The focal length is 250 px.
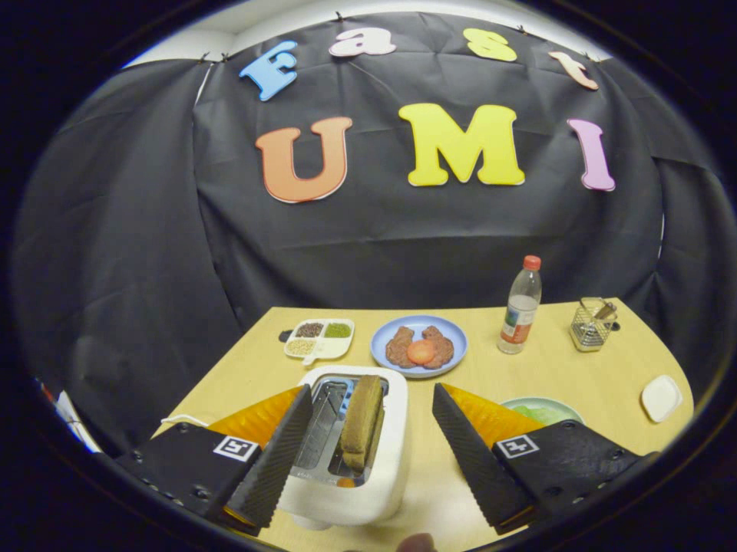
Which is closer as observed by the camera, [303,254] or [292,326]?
[292,326]

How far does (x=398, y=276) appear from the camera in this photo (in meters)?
0.812

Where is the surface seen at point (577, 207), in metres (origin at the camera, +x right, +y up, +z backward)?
(0.702, 0.273, -0.571)

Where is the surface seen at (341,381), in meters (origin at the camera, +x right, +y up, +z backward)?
(-0.032, -0.138, -0.258)

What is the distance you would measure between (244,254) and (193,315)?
33.7cm

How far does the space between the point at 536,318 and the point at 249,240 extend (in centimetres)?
96.8

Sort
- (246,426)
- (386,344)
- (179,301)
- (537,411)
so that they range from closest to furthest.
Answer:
(246,426) < (537,411) < (386,344) < (179,301)

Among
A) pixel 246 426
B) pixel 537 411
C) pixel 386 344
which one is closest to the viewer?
pixel 246 426

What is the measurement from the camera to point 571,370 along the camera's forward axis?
34.2cm

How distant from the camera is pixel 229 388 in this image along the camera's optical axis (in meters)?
0.426

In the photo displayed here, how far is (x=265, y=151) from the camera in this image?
697mm

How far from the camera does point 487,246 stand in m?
0.710

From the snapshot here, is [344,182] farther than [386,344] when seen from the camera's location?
Yes

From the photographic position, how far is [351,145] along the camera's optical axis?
26.58 inches

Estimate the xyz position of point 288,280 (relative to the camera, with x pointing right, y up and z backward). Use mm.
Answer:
(-292, -20, -870)

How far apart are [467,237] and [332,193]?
454mm

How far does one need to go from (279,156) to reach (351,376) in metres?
0.794

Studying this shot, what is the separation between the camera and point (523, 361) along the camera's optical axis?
1.382ft

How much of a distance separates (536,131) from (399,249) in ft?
2.225

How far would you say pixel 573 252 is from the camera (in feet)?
2.100

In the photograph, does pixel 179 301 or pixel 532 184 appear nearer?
pixel 532 184

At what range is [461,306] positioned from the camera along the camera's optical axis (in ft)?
2.660

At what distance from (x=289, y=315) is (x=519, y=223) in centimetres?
81.3
